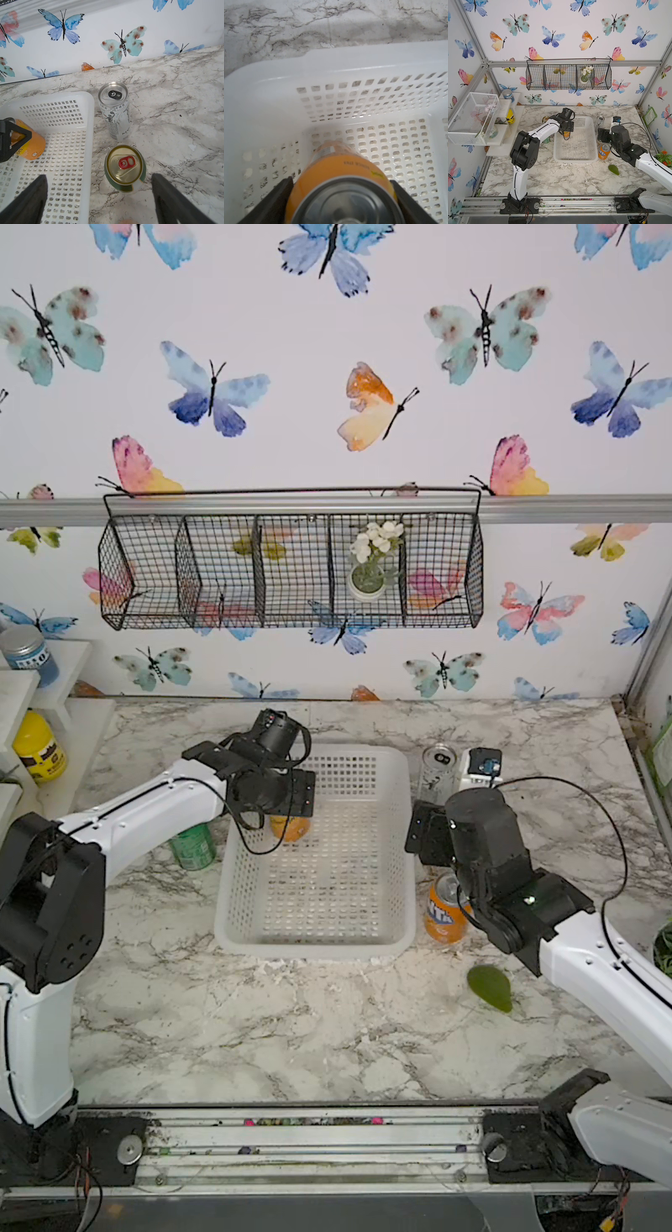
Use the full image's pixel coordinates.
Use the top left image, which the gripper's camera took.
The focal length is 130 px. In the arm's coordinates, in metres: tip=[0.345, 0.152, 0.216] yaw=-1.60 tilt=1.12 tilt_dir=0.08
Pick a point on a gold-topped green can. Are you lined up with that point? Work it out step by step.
Gold-topped green can: pixel (124, 168)
Spot straight below the gripper: (119, 201)
Offset right in the image ~ 0.020 m
Offset up in the image ~ 0.032 m
Image right, in the arm's axes = (cos(yaw), sin(yaw)) = (cos(-1.60), sin(-1.60)) = (-0.029, -1.000)
Image up, in the arm's axes = (-sin(yaw), cos(yaw)) = (1.000, -0.029)
Move = offset right * image right + offset up * image up = 0.020 * (-0.029, -1.000) + 0.032 * (1.000, -0.029) = (0.031, -0.021) m
Target = tip + move = (0.345, 0.152) + (0.031, -0.021) = (0.376, 0.131) m
Distance to move = sqrt(0.031**2 + (-0.021)**2) = 0.037 m
Lined up (within 0.02 m)? 0.037 >= 0.02, so no
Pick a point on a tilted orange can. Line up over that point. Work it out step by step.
Tilted orange can: pixel (32, 147)
Spot straight below the gripper: (119, 201)
Offset right in the image ~ -0.189 m
Offset up in the image ~ 0.098 m
Image right, in the arm's axes = (cos(yaw), sin(yaw)) = (cos(-1.60), sin(-1.60)) = (-0.029, -1.000)
Image up, in the arm's axes = (-sin(yaw), cos(yaw)) = (1.000, -0.029)
Move = offset right * image right + offset up * image up = -0.189 * (-0.029, -1.000) + 0.098 * (1.000, -0.029) = (0.103, 0.186) m
Target = tip + move = (0.345, 0.152) + (0.103, 0.186) = (0.448, 0.338) m
Distance to move = sqrt(0.103**2 + 0.186**2) = 0.213 m
Already lined up (within 0.02 m)? 0.213 >= 0.02, so no
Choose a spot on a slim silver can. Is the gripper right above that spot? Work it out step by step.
Slim silver can: pixel (115, 119)
Spot straight below the gripper: (119, 201)
Offset right in the image ~ 0.014 m (measured in the arm's xy plane; from this camera angle, the point appears left of the landing spot)
Offset up in the image ~ 0.113 m
Image right, in the arm's axes = (cos(yaw), sin(yaw)) = (cos(-1.60), sin(-1.60)) = (-0.029, -1.000)
Image up, in the arm's axes = (-sin(yaw), cos(yaw)) = (1.000, -0.029)
Move = offset right * image right + offset up * image up = 0.014 * (-0.029, -1.000) + 0.113 * (1.000, -0.029) = (0.113, -0.017) m
Target = tip + move = (0.345, 0.152) + (0.113, -0.017) = (0.458, 0.135) m
Distance to move = sqrt(0.113**2 + (-0.017)**2) = 0.114 m
Lined up (within 0.02 m)? 0.114 >= 0.02, so no
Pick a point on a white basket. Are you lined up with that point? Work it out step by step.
White basket: pixel (89, 124)
Spot straight below the gripper: (119, 201)
Offset right in the image ~ -0.037 m
Offset up in the image ~ 0.112 m
Image right, in the arm's axes = (cos(yaw), sin(yaw)) = (cos(-1.60), sin(-1.60)) = (-0.029, -1.000)
Image up, in the arm's axes = (-sin(yaw), cos(yaw)) = (1.000, -0.029)
Move = offset right * image right + offset up * image up = -0.037 * (-0.029, -1.000) + 0.112 * (1.000, -0.029) = (0.113, 0.034) m
Target = tip + move = (0.345, 0.152) + (0.113, 0.034) = (0.458, 0.186) m
Distance to move = sqrt(0.113**2 + 0.034**2) = 0.118 m
Lined up (within 0.02 m)? 0.118 >= 0.02, so no
